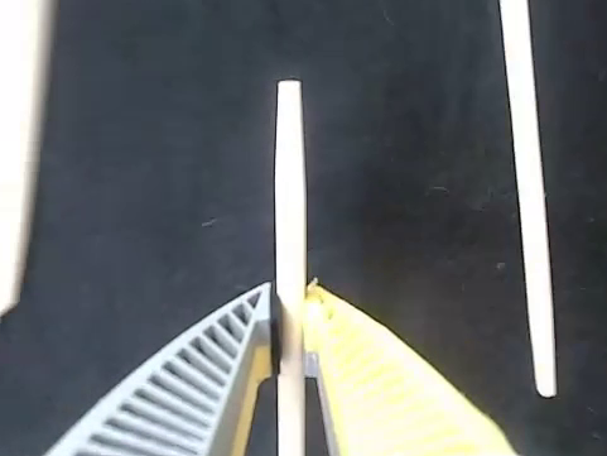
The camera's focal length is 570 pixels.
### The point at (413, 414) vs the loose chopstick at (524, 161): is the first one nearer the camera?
yes

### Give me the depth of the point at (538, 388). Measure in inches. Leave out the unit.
6.3

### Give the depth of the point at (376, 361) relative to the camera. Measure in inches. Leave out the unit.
4.2

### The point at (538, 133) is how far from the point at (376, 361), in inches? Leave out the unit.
3.1

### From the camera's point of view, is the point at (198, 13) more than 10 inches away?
no

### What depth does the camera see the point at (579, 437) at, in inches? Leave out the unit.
6.4

